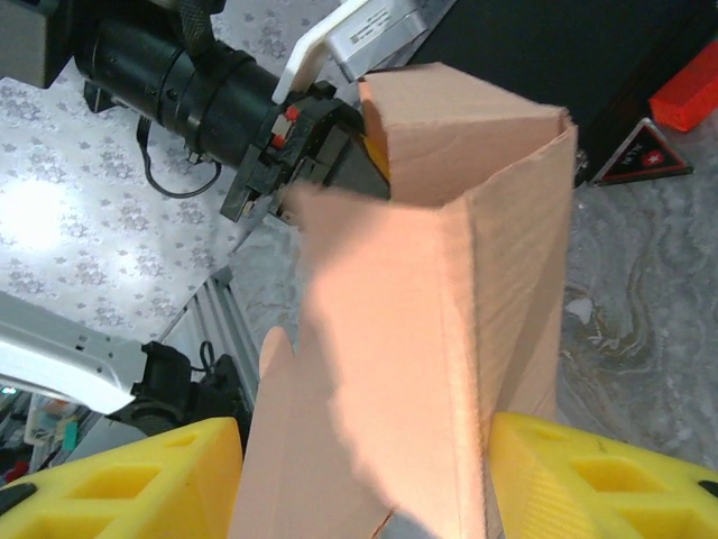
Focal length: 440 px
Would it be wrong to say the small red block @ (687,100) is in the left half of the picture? yes
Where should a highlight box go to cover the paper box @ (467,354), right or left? right
